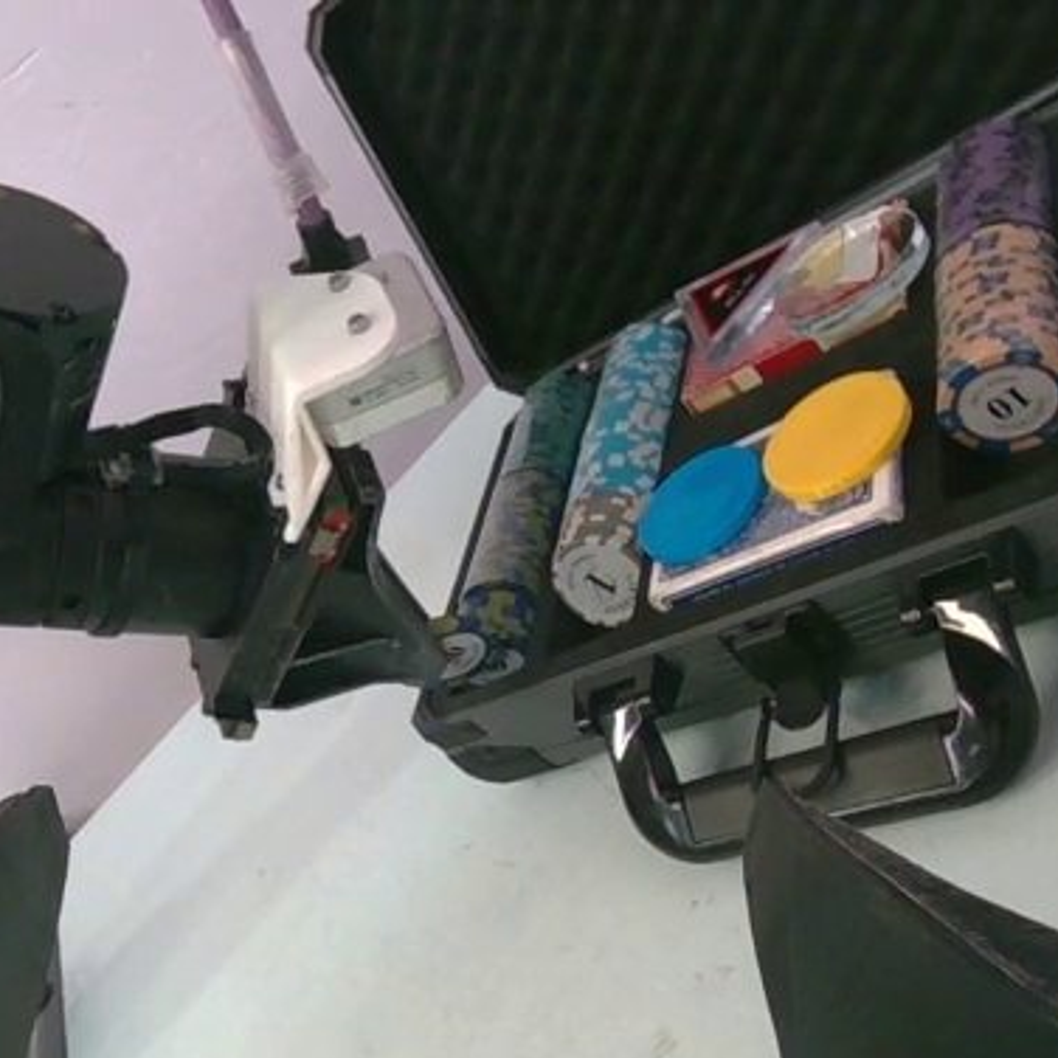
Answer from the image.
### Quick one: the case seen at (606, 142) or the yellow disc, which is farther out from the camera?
The case.

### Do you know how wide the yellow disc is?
Around 50 mm.

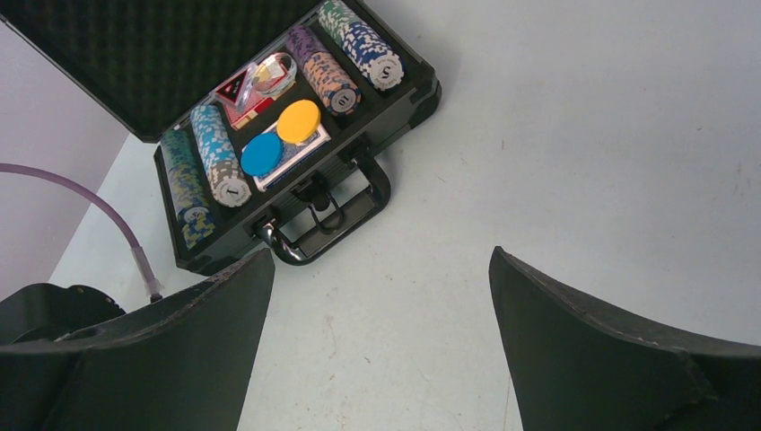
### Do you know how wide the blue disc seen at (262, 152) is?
Around 50 mm.

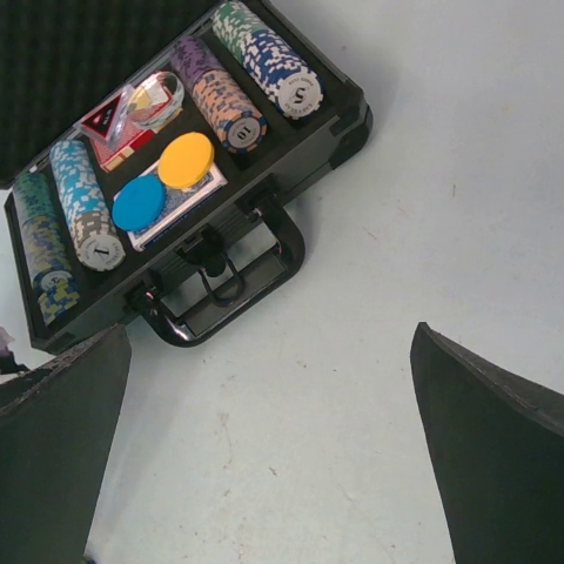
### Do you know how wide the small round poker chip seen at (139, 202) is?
Around 50 mm.

